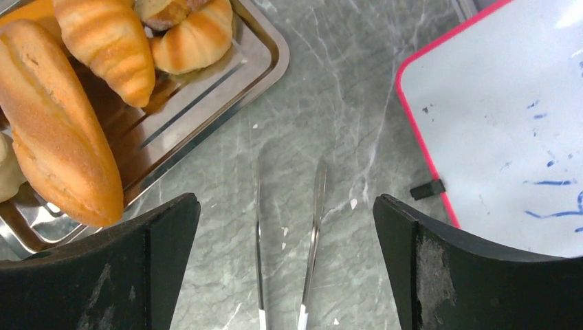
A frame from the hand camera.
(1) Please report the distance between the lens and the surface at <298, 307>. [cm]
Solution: ~30.5 cm
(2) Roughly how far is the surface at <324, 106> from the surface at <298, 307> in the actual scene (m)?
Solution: ~0.213 m
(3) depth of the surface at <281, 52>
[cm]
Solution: ~32.5 cm
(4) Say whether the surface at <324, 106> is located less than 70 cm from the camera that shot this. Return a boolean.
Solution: true
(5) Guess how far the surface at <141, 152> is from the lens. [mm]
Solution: ~316 mm
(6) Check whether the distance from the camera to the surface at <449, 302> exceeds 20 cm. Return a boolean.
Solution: false
